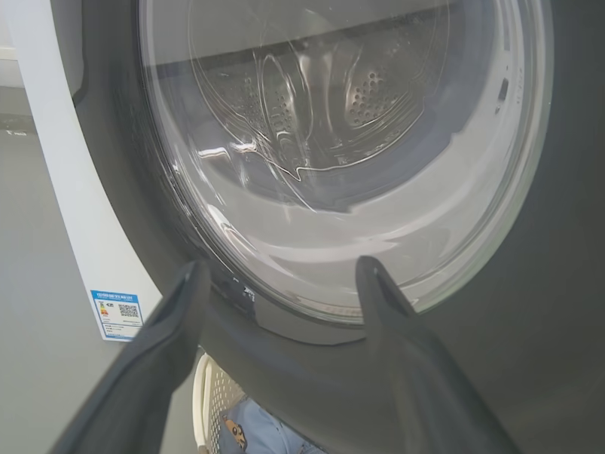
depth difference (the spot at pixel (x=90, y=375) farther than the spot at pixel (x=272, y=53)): 18.8 centimetres.
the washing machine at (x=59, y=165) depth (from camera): 38.7 centimetres.
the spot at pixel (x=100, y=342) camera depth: 58.5 centimetres.
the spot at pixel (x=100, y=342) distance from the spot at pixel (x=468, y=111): 60.4 centimetres.
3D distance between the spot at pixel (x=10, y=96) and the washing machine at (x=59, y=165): 97.2 centimetres.
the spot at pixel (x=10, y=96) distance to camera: 106.1 centimetres.
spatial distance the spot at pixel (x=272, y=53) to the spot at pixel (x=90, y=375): 50.9 centimetres.
